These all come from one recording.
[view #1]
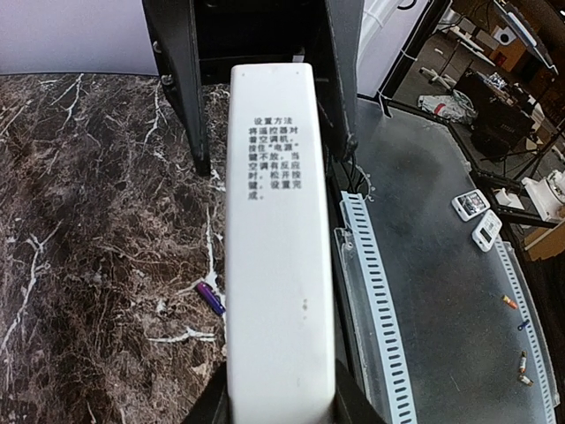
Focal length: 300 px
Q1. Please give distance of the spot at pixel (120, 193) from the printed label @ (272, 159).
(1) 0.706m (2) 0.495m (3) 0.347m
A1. (3)

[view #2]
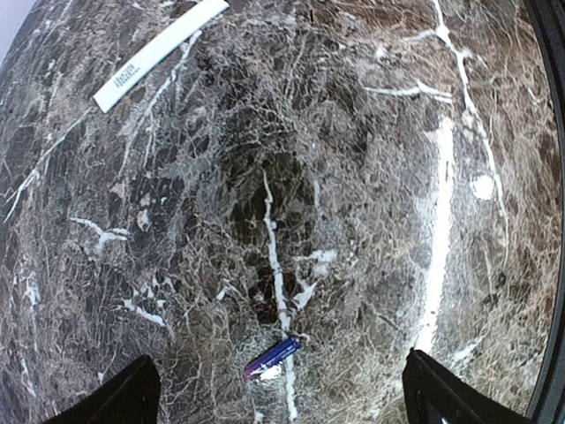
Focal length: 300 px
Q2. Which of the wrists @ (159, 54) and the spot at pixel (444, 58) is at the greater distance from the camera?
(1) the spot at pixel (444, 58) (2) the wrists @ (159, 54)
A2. (2)

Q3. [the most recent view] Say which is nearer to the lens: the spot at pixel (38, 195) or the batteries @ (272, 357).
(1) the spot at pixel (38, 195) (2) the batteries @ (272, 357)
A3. (2)

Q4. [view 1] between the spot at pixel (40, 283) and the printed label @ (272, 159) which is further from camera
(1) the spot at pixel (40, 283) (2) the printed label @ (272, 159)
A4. (1)

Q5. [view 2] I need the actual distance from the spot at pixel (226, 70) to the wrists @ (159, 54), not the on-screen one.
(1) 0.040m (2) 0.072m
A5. (2)

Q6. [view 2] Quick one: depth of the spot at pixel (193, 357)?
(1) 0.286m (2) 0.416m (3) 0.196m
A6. (3)

